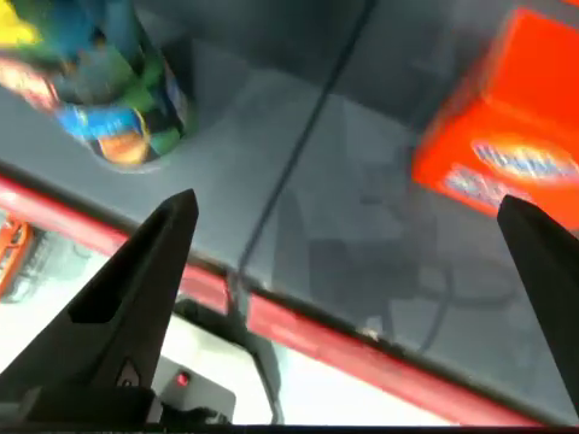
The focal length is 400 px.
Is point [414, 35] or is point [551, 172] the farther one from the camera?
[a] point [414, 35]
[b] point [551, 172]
[a] point [414, 35]
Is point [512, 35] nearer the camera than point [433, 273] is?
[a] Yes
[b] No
[a] Yes
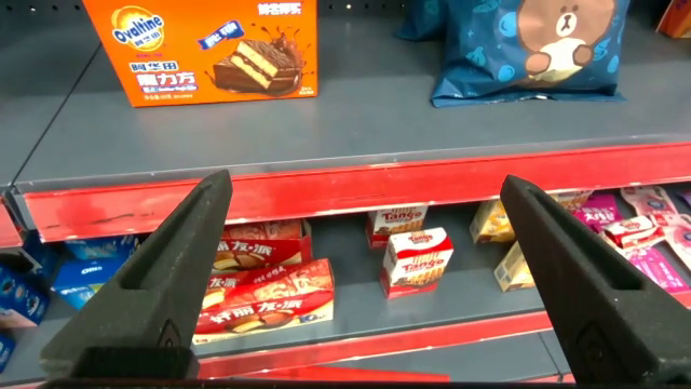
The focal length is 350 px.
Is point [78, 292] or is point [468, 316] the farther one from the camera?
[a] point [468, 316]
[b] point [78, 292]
[a] point [468, 316]
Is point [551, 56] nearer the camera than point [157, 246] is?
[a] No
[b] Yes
[a] No
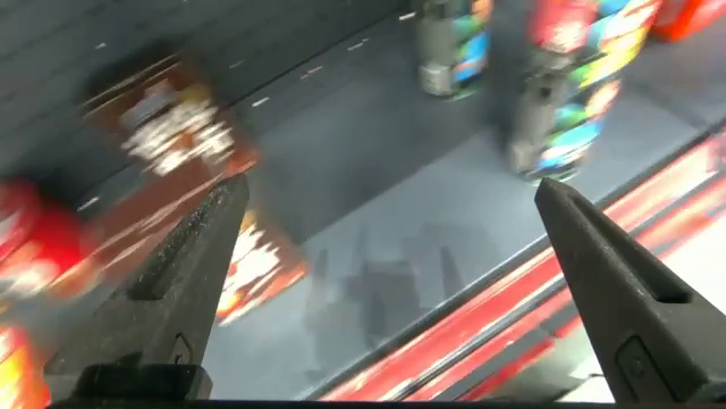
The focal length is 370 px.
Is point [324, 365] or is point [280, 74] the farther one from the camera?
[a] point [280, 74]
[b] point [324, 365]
[a] point [280, 74]
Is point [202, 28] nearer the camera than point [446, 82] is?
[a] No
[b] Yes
[b] Yes
